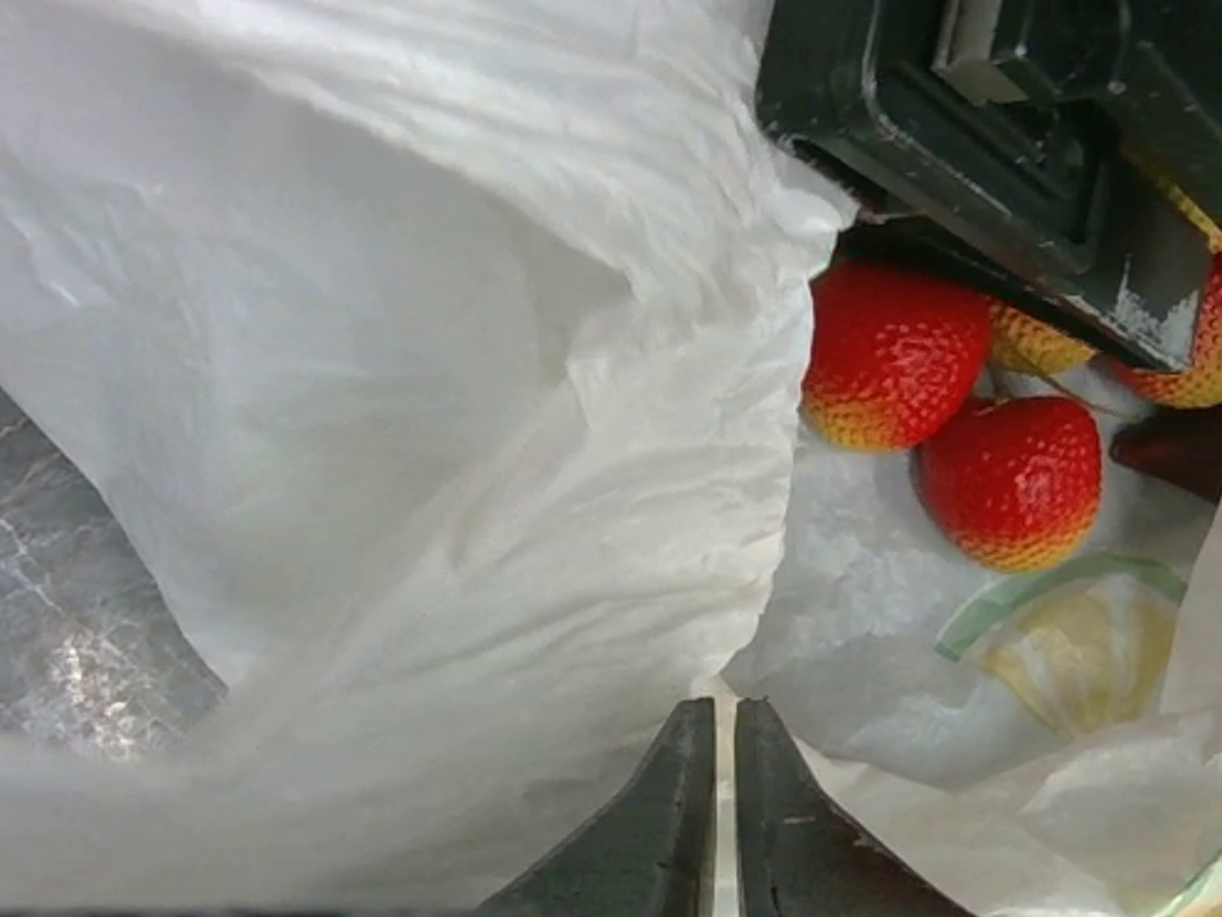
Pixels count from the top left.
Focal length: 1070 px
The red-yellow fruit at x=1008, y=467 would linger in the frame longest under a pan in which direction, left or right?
right
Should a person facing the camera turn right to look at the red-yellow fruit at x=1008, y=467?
no
